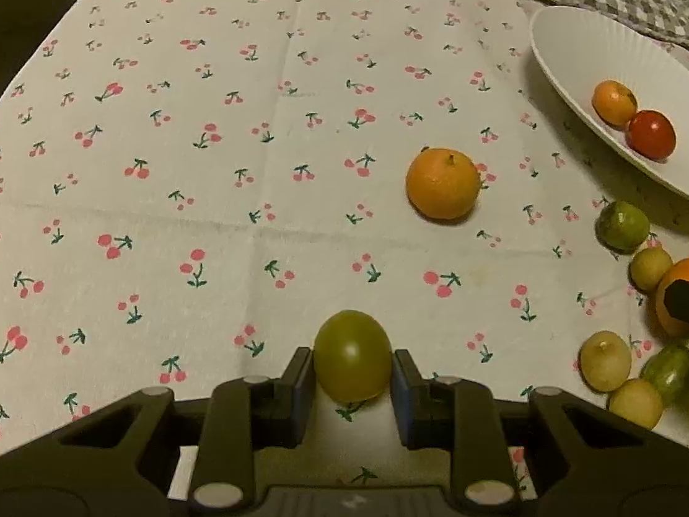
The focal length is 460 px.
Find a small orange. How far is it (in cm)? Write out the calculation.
Position in the image: (443, 179)
Endpoints: (408, 171), (476, 197)
Size in pixels = sqrt((476 - 408)**2 + (197 - 171)**2) = 73 px
Actual size ~ 3.5 cm
Depth = focal length * actual size / size in pixels = 460 * 3.5 / 73 = 22.1 cm
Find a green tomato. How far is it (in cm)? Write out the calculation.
Position in the image: (354, 358)
Endpoints: (341, 312), (363, 399)
Size in pixels = sqrt((363 - 341)**2 + (399 - 312)**2) = 90 px
Actual size ~ 3.0 cm
Depth = focal length * actual size / size in pixels = 460 * 3.0 / 90 = 15.3 cm
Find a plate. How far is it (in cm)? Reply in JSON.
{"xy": [581, 48], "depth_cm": 31.5}
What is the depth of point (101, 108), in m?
0.231
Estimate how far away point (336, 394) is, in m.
0.146
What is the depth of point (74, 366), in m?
0.160
